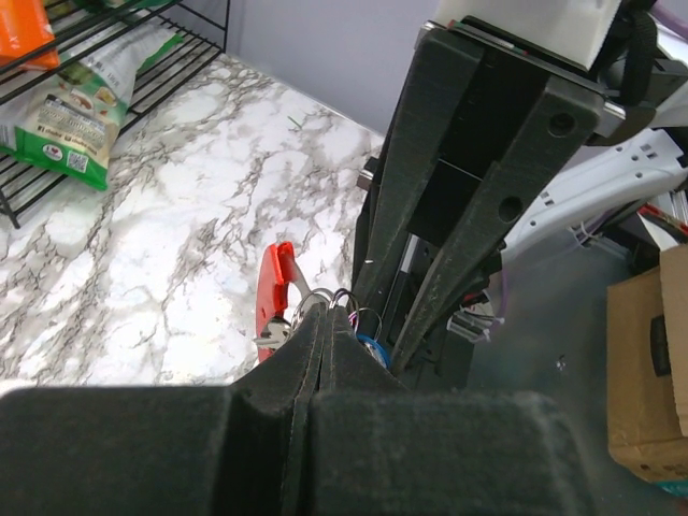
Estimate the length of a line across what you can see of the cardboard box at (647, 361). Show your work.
Actual span ~ 27.9 cm
Opposite edges: (647, 273), (647, 481)
Span in pixels = 481 - 273 = 208 px
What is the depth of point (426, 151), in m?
0.157
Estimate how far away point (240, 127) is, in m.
0.618
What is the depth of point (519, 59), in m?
0.142
